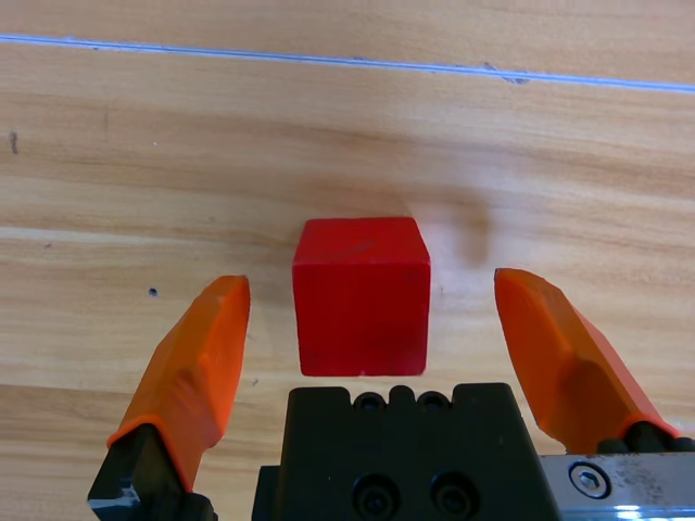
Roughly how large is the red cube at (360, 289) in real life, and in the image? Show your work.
Physical size ≈ 5.4 cm
Opposite edges: (360, 218), (362, 374)
Size in pixels = √((362 - 360)² + (374 - 218)²) = 156 px
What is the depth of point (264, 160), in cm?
15.0
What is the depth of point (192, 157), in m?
0.151
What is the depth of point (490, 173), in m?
0.150
